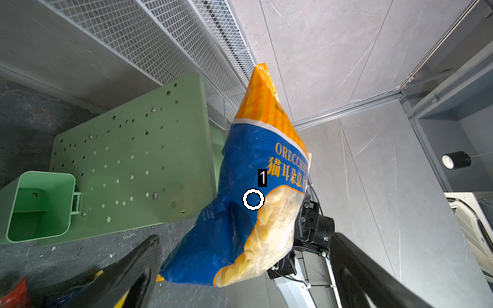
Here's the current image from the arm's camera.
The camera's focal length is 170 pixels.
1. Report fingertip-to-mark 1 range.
0.065 meters
